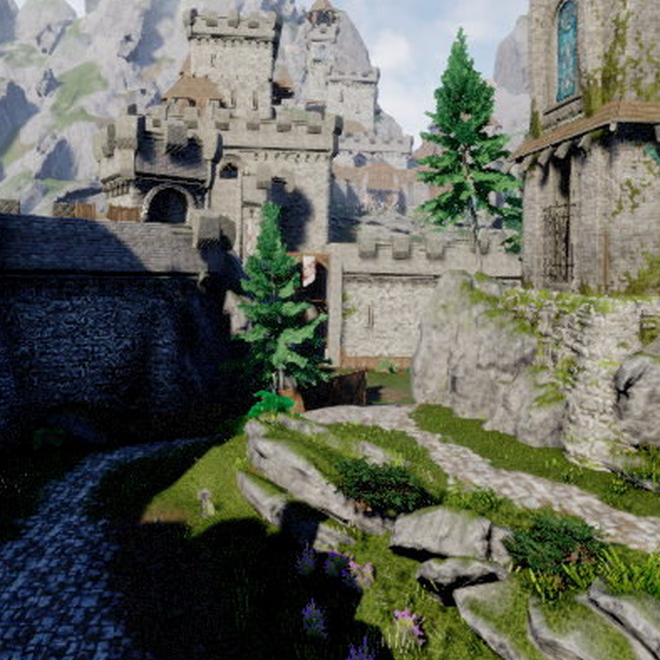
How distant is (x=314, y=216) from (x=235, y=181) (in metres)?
9.17

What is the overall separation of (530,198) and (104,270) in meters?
20.1

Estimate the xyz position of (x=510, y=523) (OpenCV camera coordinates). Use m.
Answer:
(4.35, 4.65, 14.64)

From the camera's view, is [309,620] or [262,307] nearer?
[309,620]

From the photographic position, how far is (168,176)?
103 ft

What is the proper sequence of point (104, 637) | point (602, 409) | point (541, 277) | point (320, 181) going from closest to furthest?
point (104, 637) → point (602, 409) → point (541, 277) → point (320, 181)

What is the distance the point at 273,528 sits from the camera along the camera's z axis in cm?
1742

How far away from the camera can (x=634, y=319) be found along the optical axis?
58.9 ft

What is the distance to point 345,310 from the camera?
47724mm

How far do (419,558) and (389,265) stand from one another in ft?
114

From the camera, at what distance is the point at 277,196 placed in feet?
158

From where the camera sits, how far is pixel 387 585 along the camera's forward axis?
46.3 ft

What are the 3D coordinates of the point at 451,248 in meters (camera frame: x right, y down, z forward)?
(10.50, -7.42, 48.03)

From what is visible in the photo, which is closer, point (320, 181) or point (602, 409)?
point (602, 409)

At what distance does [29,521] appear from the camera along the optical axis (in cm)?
1730

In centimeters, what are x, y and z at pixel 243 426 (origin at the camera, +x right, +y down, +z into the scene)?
(-367, 385, 2270)

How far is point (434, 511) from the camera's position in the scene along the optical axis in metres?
13.9

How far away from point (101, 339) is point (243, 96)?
4466cm

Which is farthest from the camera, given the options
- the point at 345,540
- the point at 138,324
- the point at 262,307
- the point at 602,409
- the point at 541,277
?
the point at 138,324

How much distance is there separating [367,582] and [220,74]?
60.4 metres

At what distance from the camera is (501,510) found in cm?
1504

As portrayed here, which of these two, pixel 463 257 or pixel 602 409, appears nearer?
pixel 602 409

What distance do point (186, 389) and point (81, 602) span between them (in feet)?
50.9
